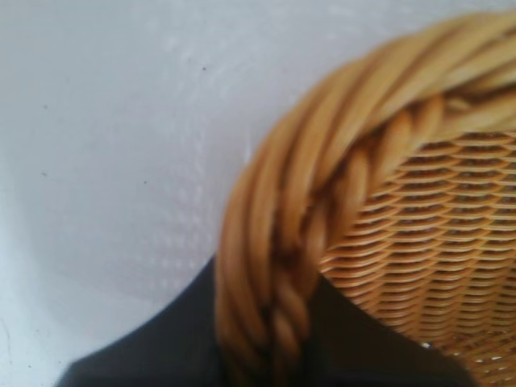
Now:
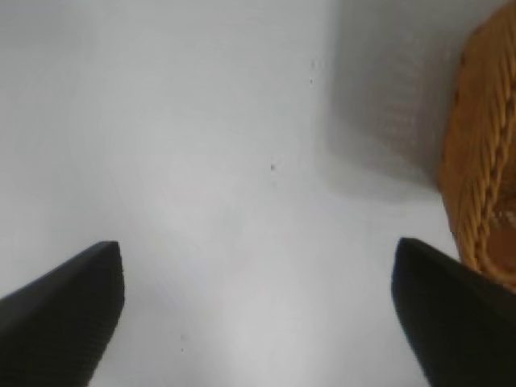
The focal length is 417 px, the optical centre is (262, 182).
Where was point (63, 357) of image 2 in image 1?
on the gripper
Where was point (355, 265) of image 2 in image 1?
out of view
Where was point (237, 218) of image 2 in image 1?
out of view
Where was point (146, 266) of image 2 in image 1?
out of view
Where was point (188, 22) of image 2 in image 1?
out of view
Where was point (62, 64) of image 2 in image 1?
out of view
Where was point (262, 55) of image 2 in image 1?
out of view
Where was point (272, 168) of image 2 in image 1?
out of view
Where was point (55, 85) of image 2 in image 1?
out of view
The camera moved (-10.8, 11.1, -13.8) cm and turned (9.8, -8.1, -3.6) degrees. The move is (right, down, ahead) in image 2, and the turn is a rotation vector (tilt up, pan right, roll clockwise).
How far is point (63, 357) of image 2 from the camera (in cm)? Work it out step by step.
Match in image 1: it moves with the camera, so can't triangulate
Estimated depth: about 9.0 cm
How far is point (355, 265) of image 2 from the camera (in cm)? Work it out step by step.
Match in image 1: out of view, so can't triangulate
Estimated depth: about 33.9 cm
